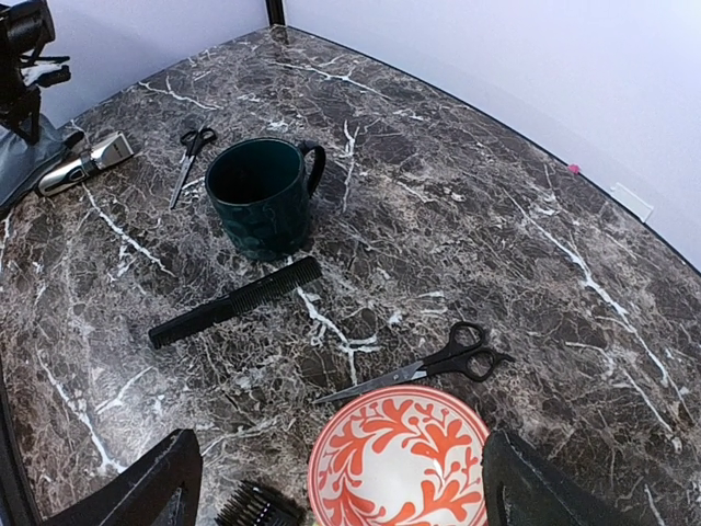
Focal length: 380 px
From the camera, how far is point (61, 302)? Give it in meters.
0.339 m
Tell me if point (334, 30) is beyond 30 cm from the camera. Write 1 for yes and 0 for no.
1
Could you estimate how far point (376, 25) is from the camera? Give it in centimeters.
58.9 cm
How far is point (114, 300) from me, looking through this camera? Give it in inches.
13.3 in
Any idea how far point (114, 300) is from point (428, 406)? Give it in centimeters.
31.5 cm
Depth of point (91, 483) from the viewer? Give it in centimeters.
23.3 cm
